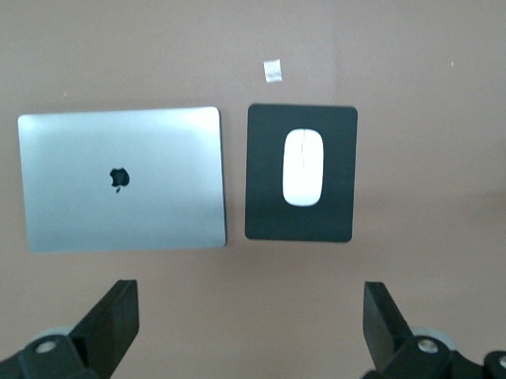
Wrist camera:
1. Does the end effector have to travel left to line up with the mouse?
no
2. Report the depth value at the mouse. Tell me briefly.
The estimated depth of the mouse from the camera is 0.570 m.
